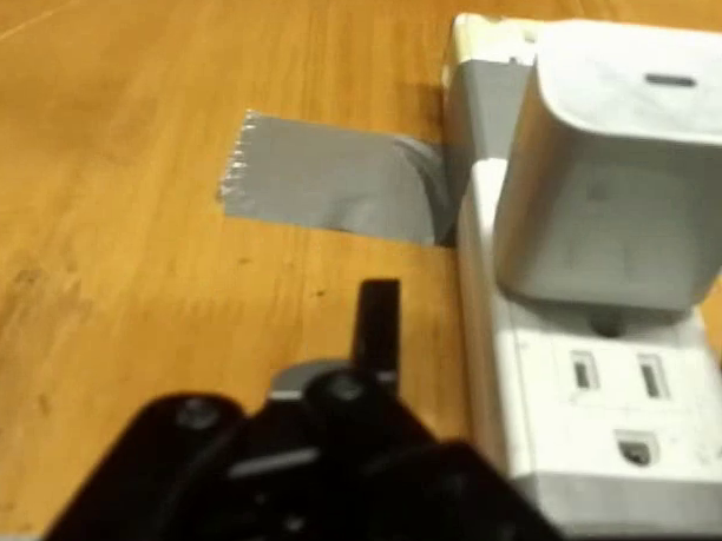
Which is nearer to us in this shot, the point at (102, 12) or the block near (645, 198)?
Going with the block near (645, 198).
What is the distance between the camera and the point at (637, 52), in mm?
That's 143 millimeters.
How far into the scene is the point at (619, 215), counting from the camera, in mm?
It's roughly 144 millimeters from the lens.
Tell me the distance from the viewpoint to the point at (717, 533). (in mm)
The depth is 94 millimeters.
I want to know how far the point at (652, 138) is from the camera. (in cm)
That's 13.2 centimeters.
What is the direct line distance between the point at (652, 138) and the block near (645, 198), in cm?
My estimate is 1.3 centimeters.
